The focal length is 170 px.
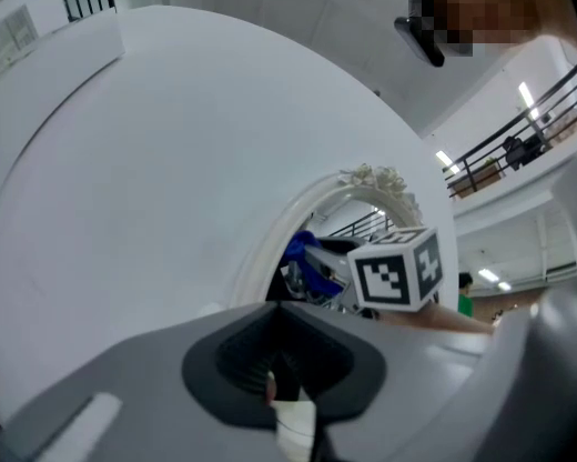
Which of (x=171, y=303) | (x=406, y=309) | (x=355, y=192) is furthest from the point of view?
(x=355, y=192)

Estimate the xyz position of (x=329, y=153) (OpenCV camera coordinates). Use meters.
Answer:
(0.108, -0.199, 0.406)

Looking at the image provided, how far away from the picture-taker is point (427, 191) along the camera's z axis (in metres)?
0.549

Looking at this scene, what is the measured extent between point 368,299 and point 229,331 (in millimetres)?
155

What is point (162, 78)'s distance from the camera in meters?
0.343

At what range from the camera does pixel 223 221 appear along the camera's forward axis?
286mm

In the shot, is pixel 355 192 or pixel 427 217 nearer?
pixel 355 192

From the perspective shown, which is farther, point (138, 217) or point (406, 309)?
point (138, 217)

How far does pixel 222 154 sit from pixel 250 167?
0.069 metres

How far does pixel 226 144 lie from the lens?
331 mm

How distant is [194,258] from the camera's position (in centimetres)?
25.7

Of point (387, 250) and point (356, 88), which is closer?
point (387, 250)

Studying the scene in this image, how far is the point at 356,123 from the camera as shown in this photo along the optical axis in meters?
0.512

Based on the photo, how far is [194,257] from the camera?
0.257 metres

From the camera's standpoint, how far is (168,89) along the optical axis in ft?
1.107

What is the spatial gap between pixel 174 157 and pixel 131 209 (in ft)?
0.470

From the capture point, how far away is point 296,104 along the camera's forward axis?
446 mm

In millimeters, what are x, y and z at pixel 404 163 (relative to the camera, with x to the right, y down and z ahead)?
(439, -243, 540)

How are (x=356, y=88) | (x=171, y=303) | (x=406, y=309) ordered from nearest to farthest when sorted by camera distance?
(x=406, y=309) < (x=171, y=303) < (x=356, y=88)

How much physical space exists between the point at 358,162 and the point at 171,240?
492mm

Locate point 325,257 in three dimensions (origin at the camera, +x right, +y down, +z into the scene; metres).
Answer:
(0.055, 0.039, 0.248)

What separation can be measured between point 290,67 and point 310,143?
0.498 metres

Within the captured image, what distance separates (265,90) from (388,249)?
57.4 centimetres
